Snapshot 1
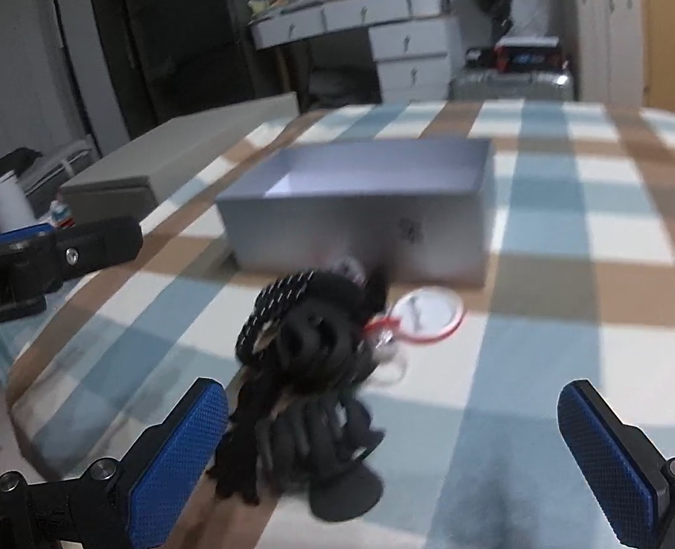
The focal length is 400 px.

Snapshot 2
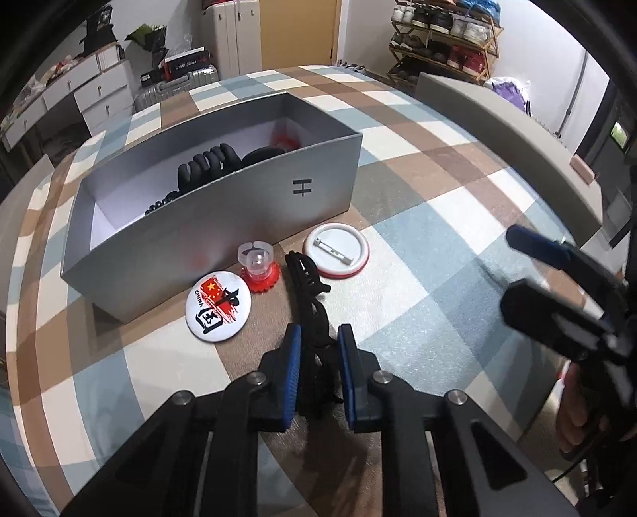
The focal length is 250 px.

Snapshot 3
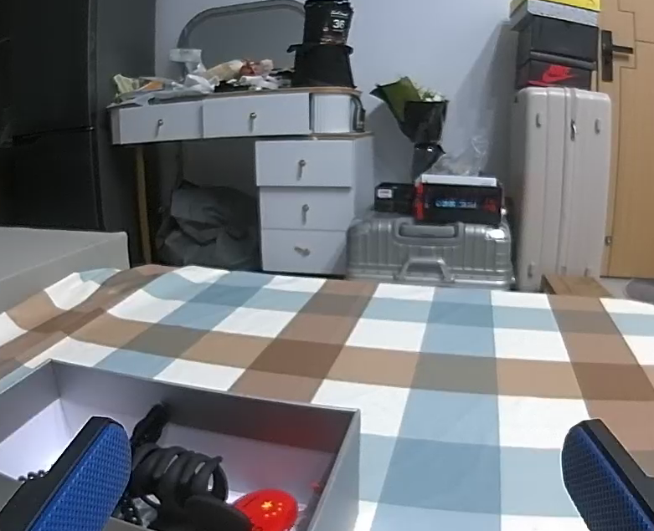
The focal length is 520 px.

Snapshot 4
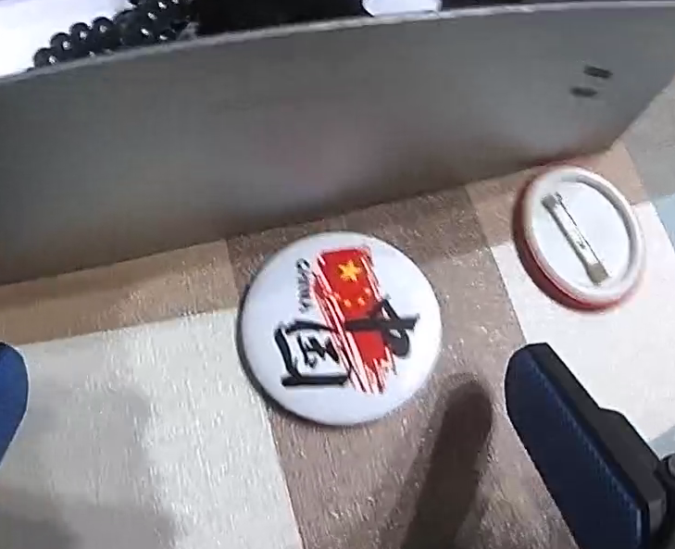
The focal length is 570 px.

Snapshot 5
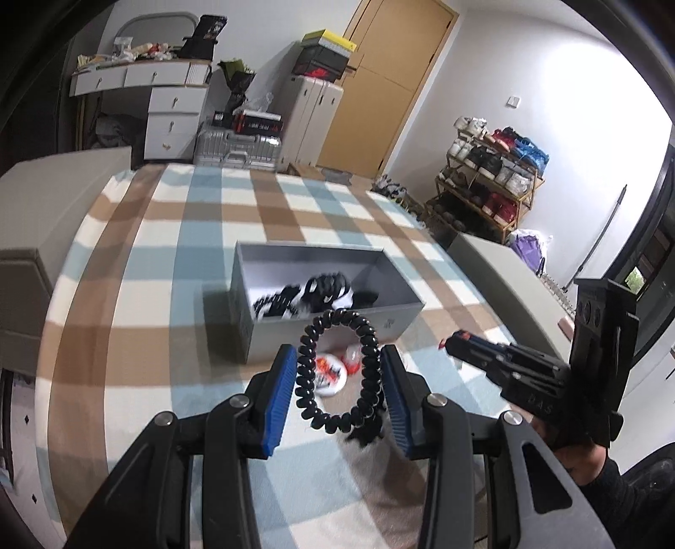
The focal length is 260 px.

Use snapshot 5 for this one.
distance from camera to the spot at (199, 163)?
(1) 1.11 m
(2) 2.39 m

(1)

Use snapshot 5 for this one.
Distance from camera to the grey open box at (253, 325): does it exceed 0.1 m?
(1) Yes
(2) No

(1)

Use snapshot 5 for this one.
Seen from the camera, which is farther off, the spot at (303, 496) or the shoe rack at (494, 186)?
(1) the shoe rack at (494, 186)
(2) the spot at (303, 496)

(1)

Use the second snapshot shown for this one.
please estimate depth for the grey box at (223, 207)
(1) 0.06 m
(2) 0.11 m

(2)

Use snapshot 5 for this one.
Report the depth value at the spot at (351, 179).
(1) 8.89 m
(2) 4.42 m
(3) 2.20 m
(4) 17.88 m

(3)

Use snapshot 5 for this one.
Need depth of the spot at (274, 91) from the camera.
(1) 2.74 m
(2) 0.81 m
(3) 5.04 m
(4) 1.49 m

(4)

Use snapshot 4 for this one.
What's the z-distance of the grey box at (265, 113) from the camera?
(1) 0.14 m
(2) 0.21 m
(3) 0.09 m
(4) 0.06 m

(3)

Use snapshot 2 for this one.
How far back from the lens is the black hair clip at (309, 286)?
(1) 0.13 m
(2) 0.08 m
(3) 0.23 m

(1)

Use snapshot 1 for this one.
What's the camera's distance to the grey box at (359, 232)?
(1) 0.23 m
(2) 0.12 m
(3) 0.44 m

(1)

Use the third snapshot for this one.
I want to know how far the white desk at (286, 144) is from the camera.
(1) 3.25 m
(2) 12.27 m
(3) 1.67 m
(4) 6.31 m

(3)

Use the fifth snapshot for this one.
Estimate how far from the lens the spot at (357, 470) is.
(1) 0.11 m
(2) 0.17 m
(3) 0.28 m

(2)

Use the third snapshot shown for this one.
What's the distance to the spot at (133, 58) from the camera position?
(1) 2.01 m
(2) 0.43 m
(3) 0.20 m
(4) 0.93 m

(1)

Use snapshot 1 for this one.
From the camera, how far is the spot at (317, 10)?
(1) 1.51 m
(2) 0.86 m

(1)

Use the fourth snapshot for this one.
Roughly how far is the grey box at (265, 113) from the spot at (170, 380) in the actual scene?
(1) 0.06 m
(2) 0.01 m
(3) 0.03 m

(1)

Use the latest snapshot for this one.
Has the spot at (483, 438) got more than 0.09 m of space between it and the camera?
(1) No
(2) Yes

(1)

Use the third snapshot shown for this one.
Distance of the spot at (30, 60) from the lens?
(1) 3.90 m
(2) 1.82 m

(2)

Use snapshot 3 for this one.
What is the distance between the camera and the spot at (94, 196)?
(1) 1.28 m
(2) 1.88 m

(2)

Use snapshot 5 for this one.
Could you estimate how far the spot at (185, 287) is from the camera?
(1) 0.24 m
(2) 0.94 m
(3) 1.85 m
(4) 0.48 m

(1)

